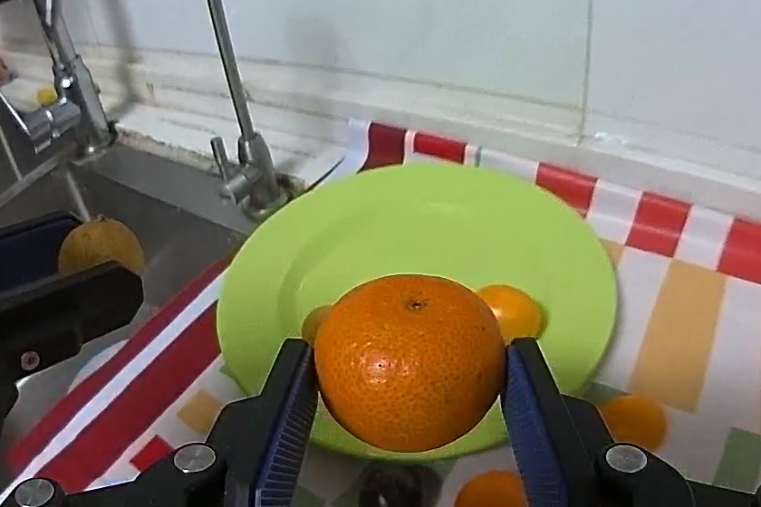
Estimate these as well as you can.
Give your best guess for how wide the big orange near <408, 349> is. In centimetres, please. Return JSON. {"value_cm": 3.9}
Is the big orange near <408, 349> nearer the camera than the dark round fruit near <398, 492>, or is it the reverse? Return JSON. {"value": "big orange"}
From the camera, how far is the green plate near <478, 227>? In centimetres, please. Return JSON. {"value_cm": 34.5}
